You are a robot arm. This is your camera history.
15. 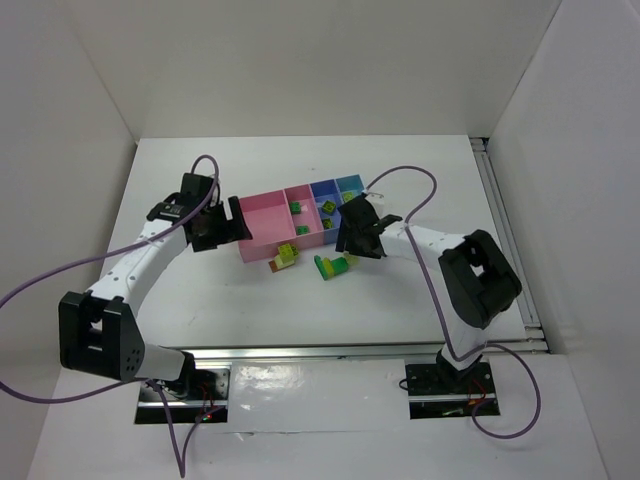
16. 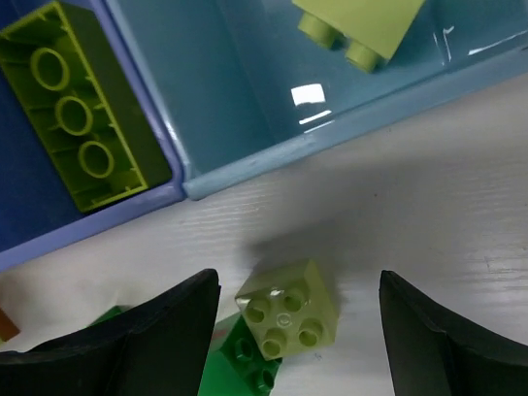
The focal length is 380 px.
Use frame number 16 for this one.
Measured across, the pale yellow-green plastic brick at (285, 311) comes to 3.6 cm.
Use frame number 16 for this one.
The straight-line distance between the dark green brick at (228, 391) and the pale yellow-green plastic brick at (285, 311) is 4.0 cm.
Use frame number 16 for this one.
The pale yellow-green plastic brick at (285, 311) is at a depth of 14.8 cm.
